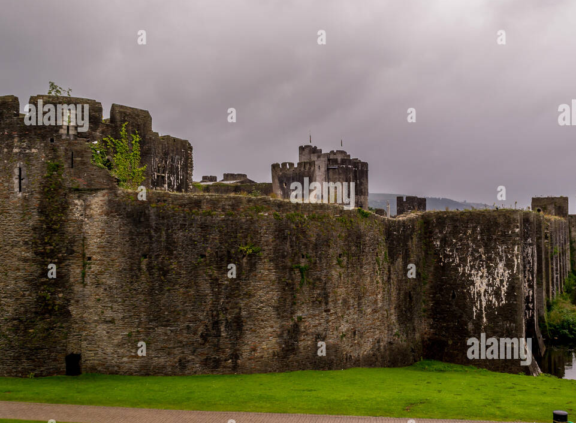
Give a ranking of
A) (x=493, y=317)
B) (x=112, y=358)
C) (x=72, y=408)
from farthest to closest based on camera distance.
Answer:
(x=493, y=317), (x=112, y=358), (x=72, y=408)

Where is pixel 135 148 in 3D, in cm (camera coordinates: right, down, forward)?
(-642, -264, 2357)

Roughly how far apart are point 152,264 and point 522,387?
14195mm

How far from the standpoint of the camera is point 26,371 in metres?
18.5

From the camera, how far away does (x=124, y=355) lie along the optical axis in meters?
18.6

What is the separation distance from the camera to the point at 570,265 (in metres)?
64.8

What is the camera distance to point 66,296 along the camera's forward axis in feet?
62.1

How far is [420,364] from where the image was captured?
2556 centimetres

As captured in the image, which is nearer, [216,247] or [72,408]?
[72,408]

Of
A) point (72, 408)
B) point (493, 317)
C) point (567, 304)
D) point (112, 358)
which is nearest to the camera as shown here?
point (72, 408)

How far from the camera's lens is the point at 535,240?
101ft

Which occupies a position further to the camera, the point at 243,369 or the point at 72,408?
the point at 243,369

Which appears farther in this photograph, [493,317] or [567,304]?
[567,304]

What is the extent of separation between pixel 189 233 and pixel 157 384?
16.7ft

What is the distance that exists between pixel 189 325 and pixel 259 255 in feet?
11.5

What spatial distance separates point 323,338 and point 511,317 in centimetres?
968

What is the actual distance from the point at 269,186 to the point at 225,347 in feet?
119

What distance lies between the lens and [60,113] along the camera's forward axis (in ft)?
64.0

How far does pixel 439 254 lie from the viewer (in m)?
26.8

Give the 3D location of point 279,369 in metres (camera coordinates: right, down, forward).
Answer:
(-0.33, 5.91, 20.31)

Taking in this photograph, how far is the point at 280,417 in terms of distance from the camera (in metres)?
14.9

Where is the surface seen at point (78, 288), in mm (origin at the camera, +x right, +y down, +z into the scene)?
(-7096, 2622, 18930)

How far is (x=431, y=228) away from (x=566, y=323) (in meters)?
15.2
